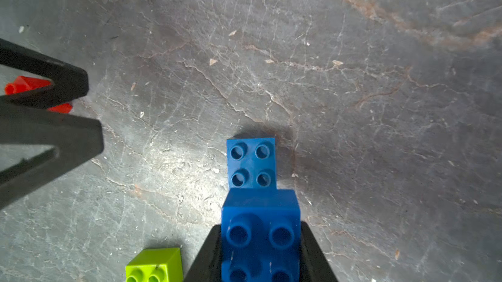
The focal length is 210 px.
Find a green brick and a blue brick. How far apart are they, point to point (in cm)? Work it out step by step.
Green brick: pixel (154, 272), depth ≈ 13.9 cm
Blue brick: pixel (251, 153), depth ≈ 12.9 cm
Gap across the image ≈ 10.1 cm
Depth gap = 13.9 − 12.9 = 1.0 cm
Distance = √(gap across the image² + depth gap²) = √(10.1² + 1.0²) = 10.1 cm
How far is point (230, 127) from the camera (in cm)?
15.1
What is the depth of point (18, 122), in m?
0.07
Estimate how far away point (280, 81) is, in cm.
14.6
